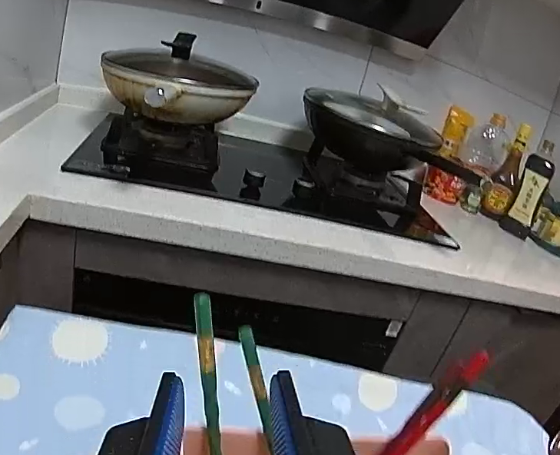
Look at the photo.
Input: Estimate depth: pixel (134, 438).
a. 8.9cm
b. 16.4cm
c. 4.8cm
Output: a.
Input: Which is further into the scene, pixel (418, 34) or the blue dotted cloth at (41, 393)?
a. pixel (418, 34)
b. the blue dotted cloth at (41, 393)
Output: a.
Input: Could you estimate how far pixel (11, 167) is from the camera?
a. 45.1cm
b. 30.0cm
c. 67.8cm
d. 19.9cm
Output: c.
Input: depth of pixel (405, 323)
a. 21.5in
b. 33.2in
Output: b.
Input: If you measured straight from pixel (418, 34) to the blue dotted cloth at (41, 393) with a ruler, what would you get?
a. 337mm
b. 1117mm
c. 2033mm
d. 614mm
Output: b.
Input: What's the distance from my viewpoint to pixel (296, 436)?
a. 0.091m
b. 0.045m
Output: a.
